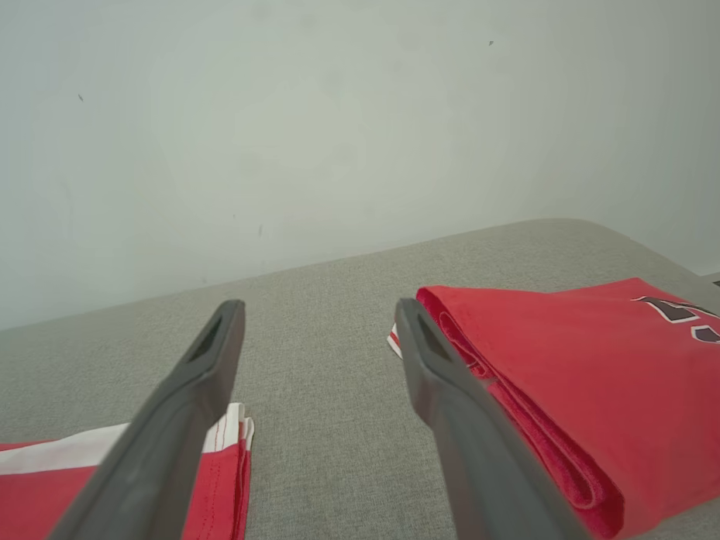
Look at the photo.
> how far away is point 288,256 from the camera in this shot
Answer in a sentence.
The camera is separated from point 288,256 by 61 centimetres.
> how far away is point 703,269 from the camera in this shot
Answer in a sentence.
The camera is separated from point 703,269 by 73 centimetres.
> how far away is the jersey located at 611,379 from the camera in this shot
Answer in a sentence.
The camera is separated from the jersey located at 611,379 by 21 centimetres.
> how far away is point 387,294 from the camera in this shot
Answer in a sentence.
The camera is separated from point 387,294 by 36 centimetres.
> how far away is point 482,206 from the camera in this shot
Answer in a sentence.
The camera is separated from point 482,206 by 62 centimetres.
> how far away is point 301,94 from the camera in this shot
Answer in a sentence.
The camera is separated from point 301,94 by 50 centimetres.
